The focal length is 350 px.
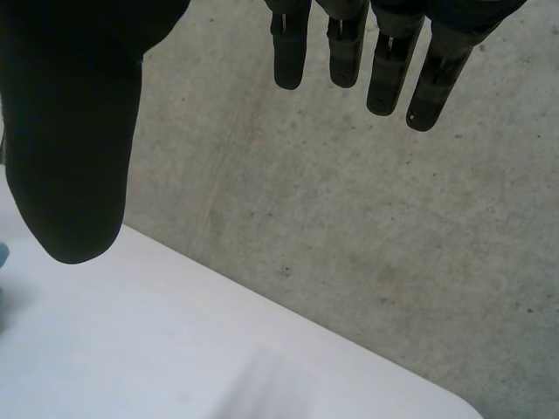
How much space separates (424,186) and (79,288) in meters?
0.61

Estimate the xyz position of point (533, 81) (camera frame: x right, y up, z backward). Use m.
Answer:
(0.430, 0.210, -0.571)

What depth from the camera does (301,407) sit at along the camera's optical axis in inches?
18.73

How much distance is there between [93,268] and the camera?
602 mm

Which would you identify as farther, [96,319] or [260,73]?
[260,73]

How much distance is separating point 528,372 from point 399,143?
0.48 metres

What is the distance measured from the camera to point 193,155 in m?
0.74

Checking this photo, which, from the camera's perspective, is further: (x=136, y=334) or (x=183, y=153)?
(x=183, y=153)

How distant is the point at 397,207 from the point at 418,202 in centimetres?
3.8

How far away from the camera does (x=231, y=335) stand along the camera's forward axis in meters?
0.57

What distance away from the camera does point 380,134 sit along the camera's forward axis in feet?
2.11

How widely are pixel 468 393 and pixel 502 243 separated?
29.9cm

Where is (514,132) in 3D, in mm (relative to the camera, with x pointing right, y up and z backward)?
(410, 128, -586)

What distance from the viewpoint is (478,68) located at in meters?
0.59

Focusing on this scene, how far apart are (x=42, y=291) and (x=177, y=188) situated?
0.33 meters

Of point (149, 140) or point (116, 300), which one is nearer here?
point (116, 300)

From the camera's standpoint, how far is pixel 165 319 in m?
0.55

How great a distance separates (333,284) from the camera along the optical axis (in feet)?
2.28

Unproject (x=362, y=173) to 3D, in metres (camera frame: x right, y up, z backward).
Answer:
(0.165, 0.064, -0.658)

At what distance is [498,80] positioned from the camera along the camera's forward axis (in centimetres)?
58.4

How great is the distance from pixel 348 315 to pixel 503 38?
0.57 m
